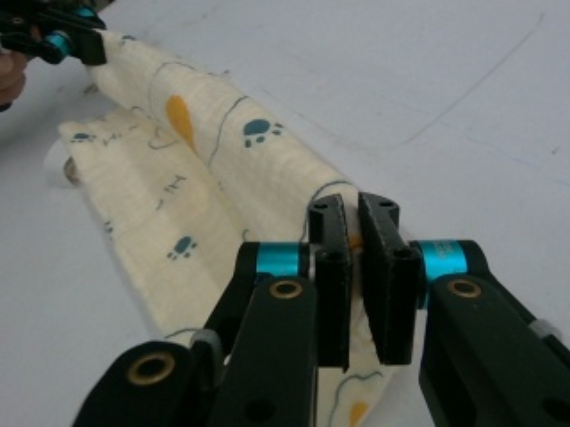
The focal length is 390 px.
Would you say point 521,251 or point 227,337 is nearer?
point 227,337

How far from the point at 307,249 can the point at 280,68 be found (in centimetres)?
21.8

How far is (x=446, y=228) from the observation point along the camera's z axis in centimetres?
15.7

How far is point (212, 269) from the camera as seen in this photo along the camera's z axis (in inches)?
7.52

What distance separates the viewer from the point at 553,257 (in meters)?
0.135

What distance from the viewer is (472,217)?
155 mm

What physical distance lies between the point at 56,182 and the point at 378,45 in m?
0.252

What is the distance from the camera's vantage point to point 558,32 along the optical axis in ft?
0.636

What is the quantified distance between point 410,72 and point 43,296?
0.814 feet

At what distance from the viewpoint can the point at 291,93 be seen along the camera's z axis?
0.826 ft

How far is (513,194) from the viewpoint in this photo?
0.505 feet

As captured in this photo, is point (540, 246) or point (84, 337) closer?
point (540, 246)

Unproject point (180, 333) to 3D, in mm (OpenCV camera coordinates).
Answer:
(-46, 54, 177)

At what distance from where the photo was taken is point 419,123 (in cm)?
19.5

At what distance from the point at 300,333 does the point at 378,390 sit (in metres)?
0.074

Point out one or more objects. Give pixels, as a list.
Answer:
- cloth [227,168]

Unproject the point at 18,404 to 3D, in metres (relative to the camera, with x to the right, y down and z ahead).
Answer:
(-0.127, 0.092, 0.193)

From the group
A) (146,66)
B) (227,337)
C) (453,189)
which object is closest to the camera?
(227,337)
